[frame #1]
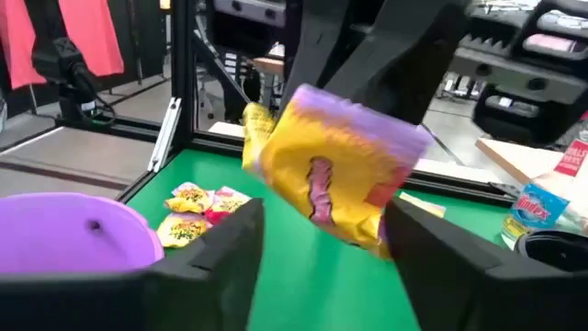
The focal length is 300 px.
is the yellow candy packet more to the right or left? Left
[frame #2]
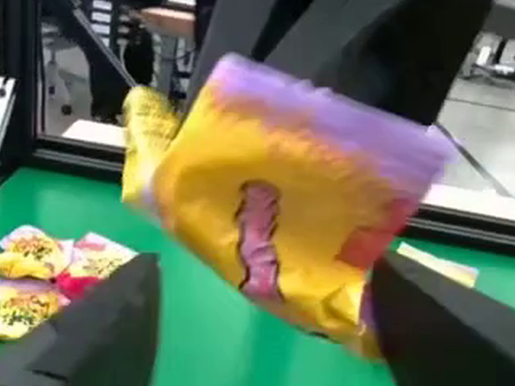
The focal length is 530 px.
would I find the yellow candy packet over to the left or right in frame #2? Left
